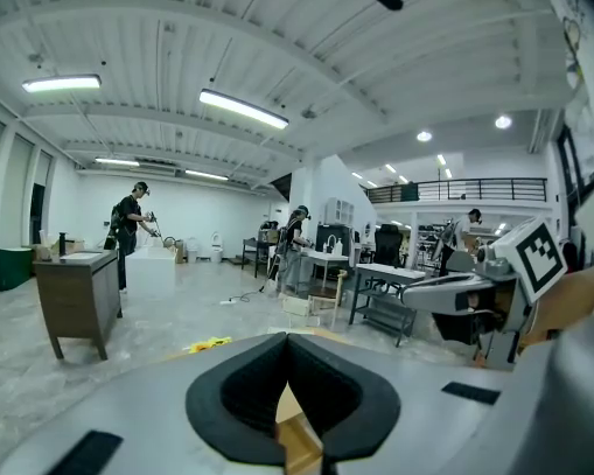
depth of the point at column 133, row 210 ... 6 ft
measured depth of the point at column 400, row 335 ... 5 ft
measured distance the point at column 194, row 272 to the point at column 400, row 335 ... 14 ft
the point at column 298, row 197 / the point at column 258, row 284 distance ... 7 ft
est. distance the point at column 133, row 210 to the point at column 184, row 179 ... 10 ft
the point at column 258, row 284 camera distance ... 11 ft
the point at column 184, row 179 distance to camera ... 15 ft
